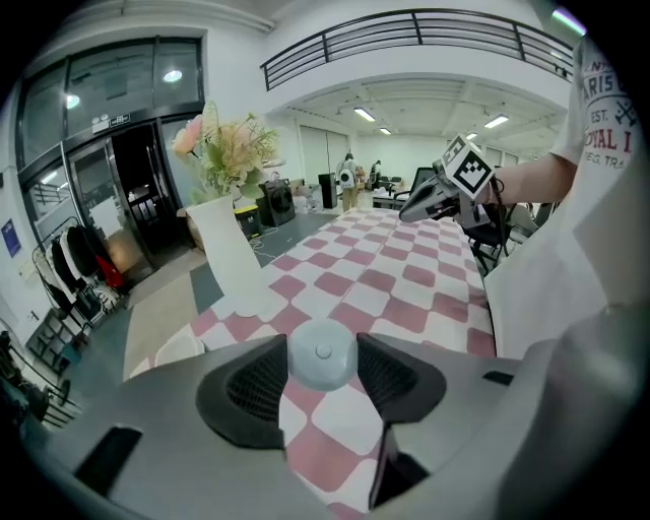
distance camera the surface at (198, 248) Roughly 236.5cm
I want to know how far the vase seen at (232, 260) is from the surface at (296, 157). Roughly 436.0cm
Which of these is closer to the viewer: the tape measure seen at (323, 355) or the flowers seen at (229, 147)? The tape measure
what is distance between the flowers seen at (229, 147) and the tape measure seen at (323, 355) Roughly 23.4cm
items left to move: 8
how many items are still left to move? there are 8 items left to move.
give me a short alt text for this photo Wrist view of a gripper at a checkered table in a bright, open workspace.
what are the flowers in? a tall white vase
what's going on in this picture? a gripper holds a pale rounded object over a table with a pink and white checkered cloth, with a vase of flowers on the left and a person's arm with another gripper device on the right.
